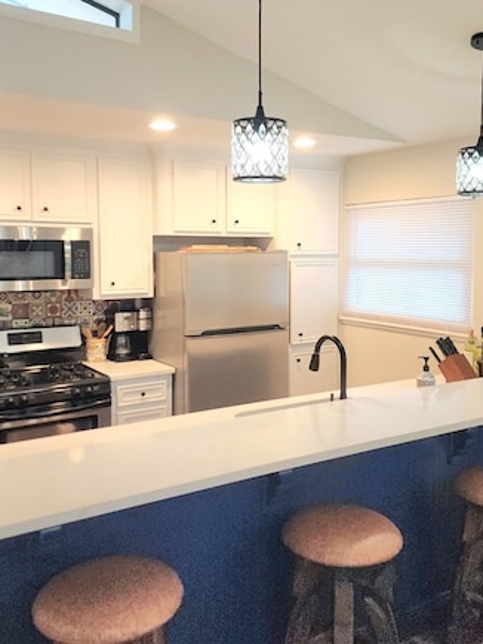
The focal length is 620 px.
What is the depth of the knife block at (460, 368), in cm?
330.3
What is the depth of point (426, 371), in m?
3.082
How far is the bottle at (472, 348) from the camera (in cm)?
348.6
